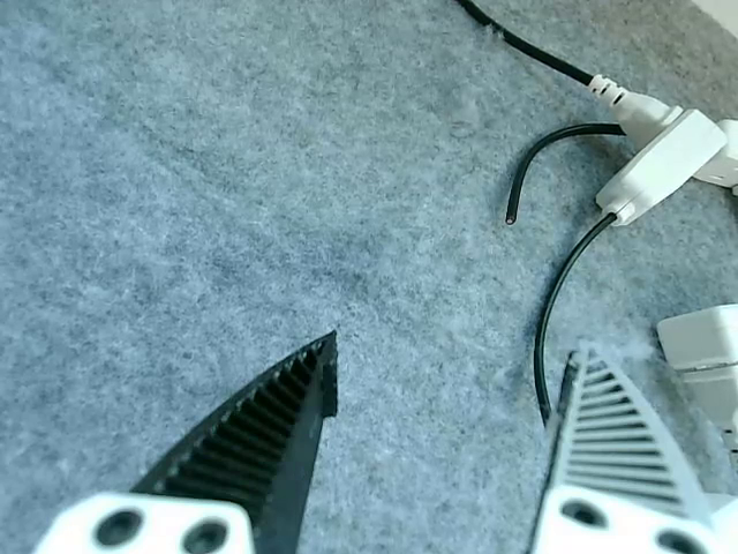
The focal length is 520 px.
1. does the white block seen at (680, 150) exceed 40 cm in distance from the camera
no
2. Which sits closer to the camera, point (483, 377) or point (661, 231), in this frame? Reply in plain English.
Out of point (483, 377) and point (661, 231), closest to the camera is point (483, 377).
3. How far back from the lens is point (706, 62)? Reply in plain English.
Point (706, 62) lies at roughly 30.5 cm from the camera.
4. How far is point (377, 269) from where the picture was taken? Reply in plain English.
The picture puts point (377, 269) at a depth of 17.8 cm.
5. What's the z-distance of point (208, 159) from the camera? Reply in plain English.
The distance from the camera to point (208, 159) is 17.1 cm.
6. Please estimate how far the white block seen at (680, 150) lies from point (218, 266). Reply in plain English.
Measured in 3D, the distance from the white block seen at (680, 150) to point (218, 266) is 18.1 cm.
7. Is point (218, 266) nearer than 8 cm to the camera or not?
no
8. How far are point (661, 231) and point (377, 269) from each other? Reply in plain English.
Measured in 3D, the distance from point (661, 231) to point (377, 269) is 14.2 cm.
